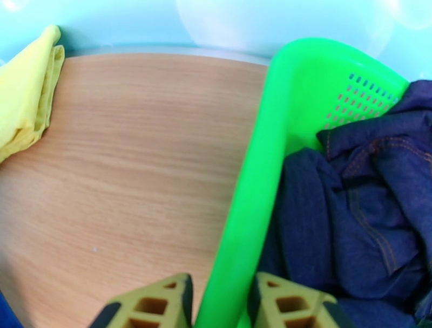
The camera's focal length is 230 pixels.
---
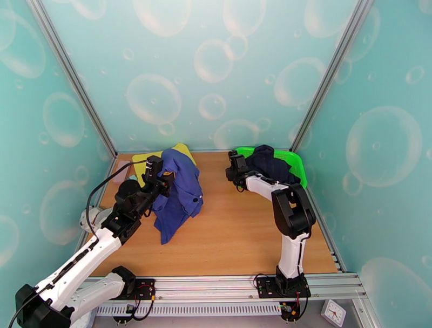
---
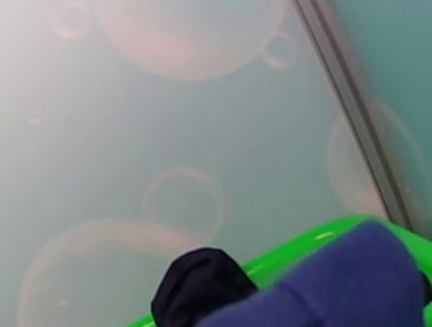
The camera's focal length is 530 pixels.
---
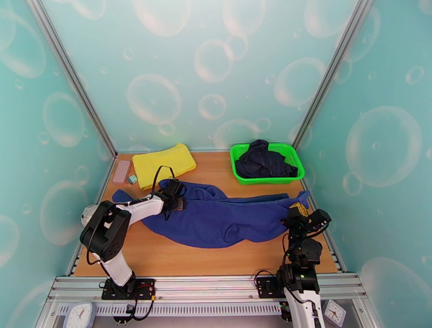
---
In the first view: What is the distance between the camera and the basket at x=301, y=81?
approx. 12 centimeters
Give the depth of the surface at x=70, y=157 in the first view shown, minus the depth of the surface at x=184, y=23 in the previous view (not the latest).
-43 centimeters
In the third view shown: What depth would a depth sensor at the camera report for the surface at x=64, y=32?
approx. 60 centimeters
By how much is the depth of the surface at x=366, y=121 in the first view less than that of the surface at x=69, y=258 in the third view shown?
50 centimeters
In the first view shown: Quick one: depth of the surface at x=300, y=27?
approx. 23 centimeters
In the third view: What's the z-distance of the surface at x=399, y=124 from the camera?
approx. 59 centimeters
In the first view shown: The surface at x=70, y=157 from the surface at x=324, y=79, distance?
approx. 23 centimeters
